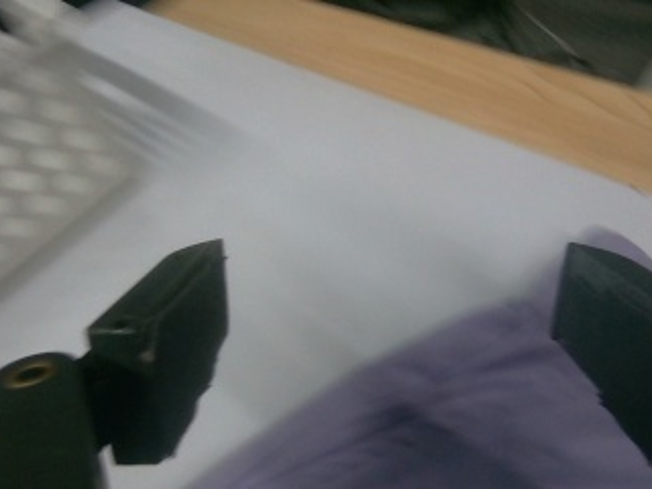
Input: Of the surface at 465,237 and the surface at 239,443, which one is farther from the camera? Use a full sentence.
Output: As for the surface at 239,443 and the surface at 465,237, the farther away is the surface at 465,237.
Input: Of the surface at 514,296 and the lilac fabric at 445,418, which one is farther from the camera? Use a full sentence.
Output: As for the lilac fabric at 445,418 and the surface at 514,296, the farther away is the surface at 514,296.
Input: Of the surface at 441,64 and the surface at 294,202, which one is farther from the camera? Use a full sentence.
Output: As for the surface at 294,202 and the surface at 441,64, the farther away is the surface at 441,64.
Input: Distance of the surface at 453,202 from the lens? Round it. Use a full sentence.
Output: The depth of the surface at 453,202 is 20 centimeters.
Input: How far is the lilac fabric at 445,418 away from the surface at 294,202? Round it. Use a full sentence.
Output: Going straight from the lilac fabric at 445,418 to the surface at 294,202 covers 12 centimeters.
